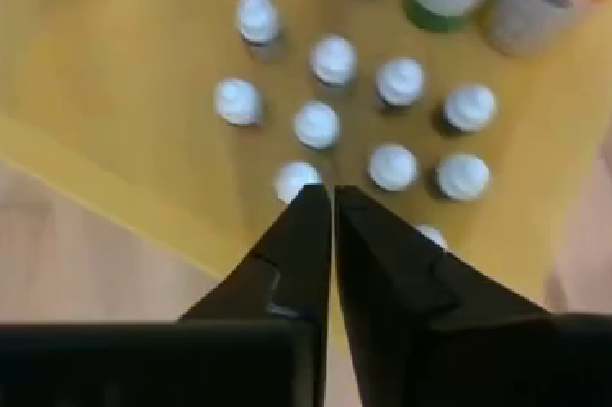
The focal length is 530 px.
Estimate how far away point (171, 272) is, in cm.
24.1
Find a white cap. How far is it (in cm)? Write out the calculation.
Pixel: (395, 165)
Edges: (369, 167), (416, 167)
Span in the image = 416 - 369 = 47 px
Physical span ~ 1.9 cm
Depth = focal length * physical span / span in the image = 530 * 1.9 / 47 = 21.4 cm
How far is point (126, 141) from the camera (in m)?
0.25
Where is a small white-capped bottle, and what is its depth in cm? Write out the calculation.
Pixel: (238, 100)
Edges: (215, 102), (261, 102)
Span in the image = 261 - 215 = 46 px
Physical span ~ 1.8 cm
Depth = focal length * physical span / span in the image = 530 * 1.8 / 46 = 20.7 cm
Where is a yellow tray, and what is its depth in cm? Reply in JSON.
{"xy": [56, 46], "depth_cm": 26.3}
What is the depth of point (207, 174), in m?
0.25
